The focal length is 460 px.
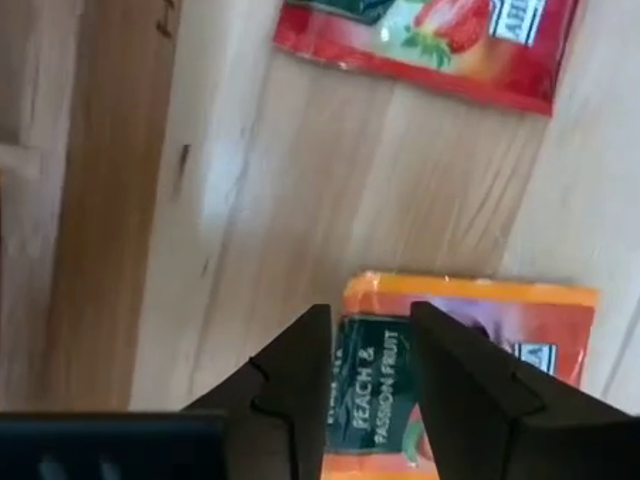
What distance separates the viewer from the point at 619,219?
5.01 inches

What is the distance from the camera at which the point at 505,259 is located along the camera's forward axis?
0.423 ft

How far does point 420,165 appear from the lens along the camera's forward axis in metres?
0.12

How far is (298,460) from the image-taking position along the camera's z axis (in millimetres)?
63

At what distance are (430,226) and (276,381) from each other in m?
0.07

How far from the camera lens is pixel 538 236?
128 millimetres

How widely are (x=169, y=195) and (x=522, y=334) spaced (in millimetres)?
106

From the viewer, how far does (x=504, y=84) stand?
0.12 metres

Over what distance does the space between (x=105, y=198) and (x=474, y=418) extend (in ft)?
0.34

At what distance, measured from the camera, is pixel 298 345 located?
0.266 ft

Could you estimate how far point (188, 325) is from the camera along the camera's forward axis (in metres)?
0.13

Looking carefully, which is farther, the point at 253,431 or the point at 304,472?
the point at 304,472

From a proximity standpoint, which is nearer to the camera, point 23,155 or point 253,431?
point 253,431

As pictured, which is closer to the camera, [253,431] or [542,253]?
[253,431]

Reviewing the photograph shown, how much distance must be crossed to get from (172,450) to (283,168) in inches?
3.84

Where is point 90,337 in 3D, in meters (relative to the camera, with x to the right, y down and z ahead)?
(-0.064, 0.027, 0.128)

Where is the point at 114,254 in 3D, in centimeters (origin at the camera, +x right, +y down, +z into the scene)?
(-5.5, 0.4, 12.5)
